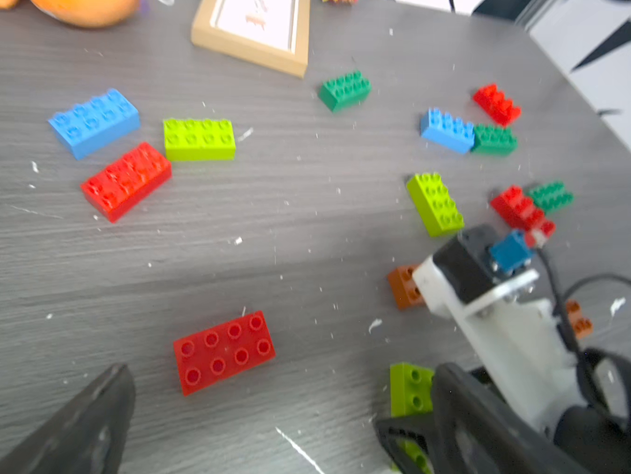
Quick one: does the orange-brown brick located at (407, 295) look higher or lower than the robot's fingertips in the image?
Higher.
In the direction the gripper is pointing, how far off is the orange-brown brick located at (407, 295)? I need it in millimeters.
147 mm.
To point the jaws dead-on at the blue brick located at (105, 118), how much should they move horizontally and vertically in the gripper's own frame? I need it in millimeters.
152 mm to the left, 27 mm up.
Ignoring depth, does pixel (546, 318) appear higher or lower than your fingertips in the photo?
Higher.
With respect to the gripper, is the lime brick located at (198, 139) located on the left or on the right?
Left.
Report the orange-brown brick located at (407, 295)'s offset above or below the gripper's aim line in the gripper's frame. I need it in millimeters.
100 mm down.
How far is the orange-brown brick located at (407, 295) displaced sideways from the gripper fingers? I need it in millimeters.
113 mm to the right.
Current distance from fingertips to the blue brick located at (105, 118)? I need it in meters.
0.268 m.
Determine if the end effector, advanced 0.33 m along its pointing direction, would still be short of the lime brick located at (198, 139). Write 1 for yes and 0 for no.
0
